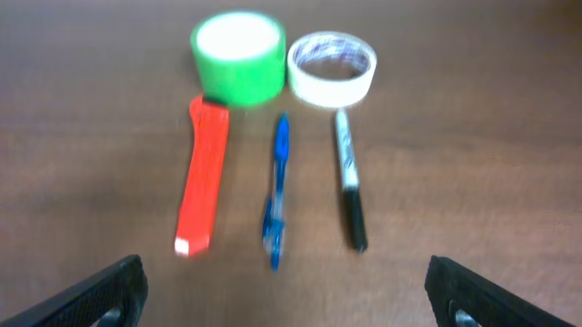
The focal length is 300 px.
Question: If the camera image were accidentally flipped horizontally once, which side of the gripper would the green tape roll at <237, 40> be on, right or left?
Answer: right

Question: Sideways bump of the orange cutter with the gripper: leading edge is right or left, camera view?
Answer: left

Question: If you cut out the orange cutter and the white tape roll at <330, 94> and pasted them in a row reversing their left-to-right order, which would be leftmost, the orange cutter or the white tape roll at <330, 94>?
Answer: the white tape roll

